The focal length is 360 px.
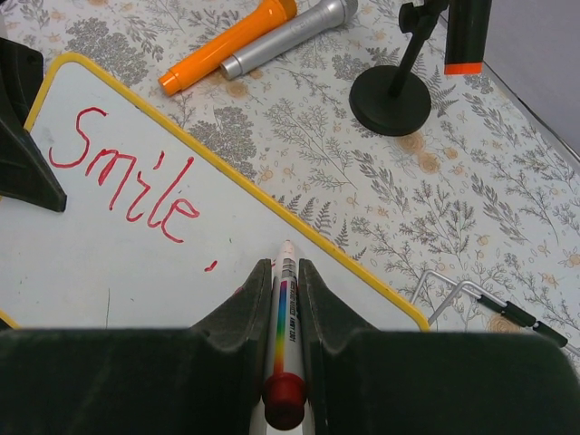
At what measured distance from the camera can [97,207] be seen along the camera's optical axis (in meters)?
0.240

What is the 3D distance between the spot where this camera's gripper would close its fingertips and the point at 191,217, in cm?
10.1

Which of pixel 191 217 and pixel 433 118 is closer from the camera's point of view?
pixel 191 217

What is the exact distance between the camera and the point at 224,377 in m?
0.050

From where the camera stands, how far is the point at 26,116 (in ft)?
0.820

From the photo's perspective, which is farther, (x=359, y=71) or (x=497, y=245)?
(x=359, y=71)

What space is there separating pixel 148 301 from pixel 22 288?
4.13 inches

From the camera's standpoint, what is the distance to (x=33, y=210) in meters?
0.252

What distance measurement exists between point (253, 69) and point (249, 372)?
20.36 inches

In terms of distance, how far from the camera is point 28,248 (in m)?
0.256

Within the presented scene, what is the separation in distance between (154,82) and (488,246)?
0.496 m

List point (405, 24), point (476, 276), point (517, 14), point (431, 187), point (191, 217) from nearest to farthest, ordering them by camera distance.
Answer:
point (191, 217) → point (405, 24) → point (476, 276) → point (431, 187) → point (517, 14)

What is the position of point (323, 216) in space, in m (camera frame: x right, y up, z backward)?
(0.040, 0.007, -0.440)

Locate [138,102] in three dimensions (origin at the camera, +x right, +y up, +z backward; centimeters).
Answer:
(-9.6, 7.5, -22.4)

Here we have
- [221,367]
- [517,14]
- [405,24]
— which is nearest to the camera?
[221,367]

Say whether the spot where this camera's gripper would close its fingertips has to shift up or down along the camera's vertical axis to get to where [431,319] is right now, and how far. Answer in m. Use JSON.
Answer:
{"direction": "down", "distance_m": 0.092}

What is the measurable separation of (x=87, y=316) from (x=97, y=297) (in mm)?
18

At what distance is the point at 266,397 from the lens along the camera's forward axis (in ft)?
0.265

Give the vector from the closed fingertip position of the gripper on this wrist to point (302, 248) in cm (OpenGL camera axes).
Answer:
(0.9, 0.3, -6.6)

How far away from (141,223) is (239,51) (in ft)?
1.154

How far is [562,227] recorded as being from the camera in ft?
1.486

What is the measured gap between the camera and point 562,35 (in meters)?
0.458

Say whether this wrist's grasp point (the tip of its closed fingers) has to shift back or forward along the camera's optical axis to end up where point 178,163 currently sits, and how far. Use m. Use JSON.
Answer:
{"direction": "forward", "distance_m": 0.075}

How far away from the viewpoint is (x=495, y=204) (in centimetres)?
46.0

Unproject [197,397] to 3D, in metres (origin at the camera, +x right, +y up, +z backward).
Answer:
(-0.011, -0.021, -0.042)

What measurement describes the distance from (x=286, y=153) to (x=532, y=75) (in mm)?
383

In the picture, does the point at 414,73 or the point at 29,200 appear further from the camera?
the point at 414,73
